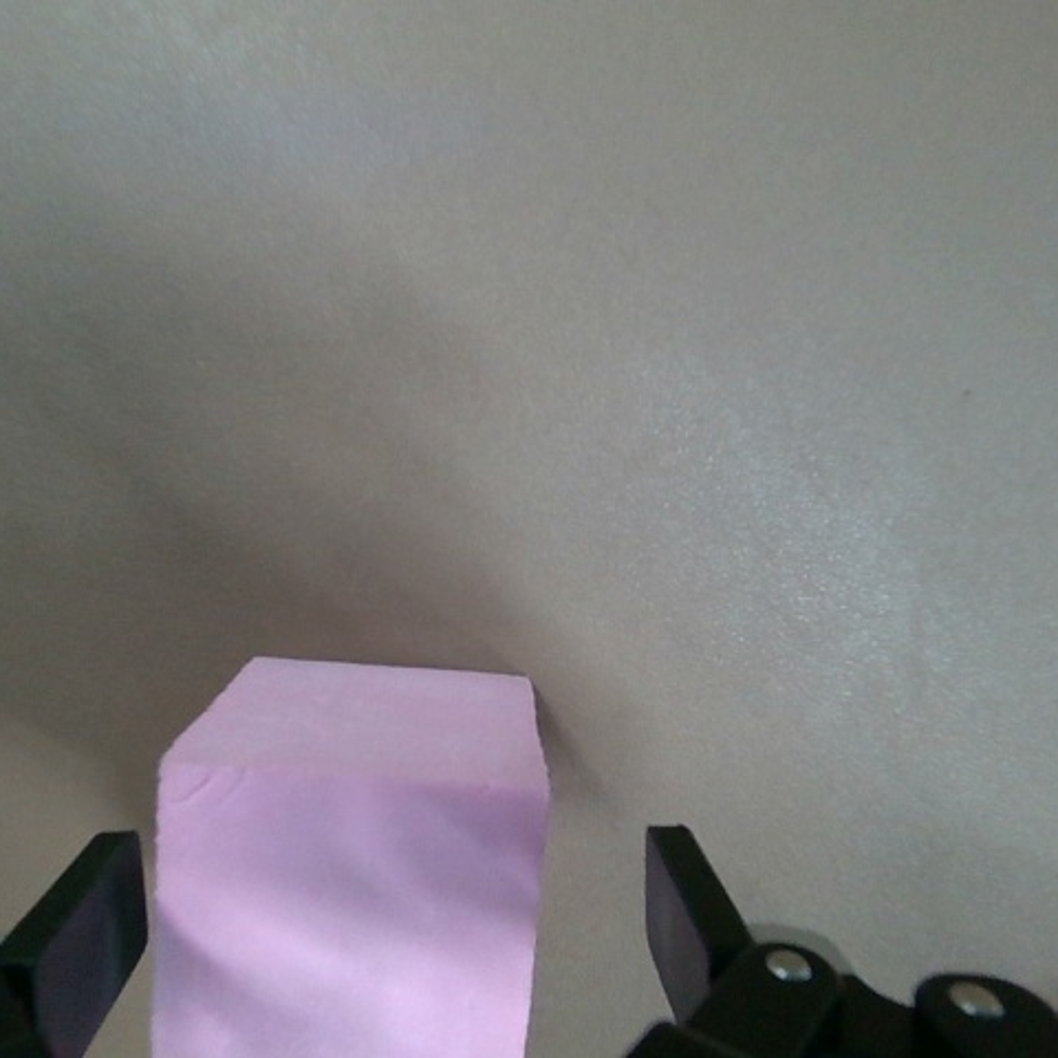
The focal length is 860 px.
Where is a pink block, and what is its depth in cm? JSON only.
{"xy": [351, 810], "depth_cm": 13.0}
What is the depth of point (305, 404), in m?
0.182
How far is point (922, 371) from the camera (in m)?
0.179
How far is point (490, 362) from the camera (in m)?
0.180
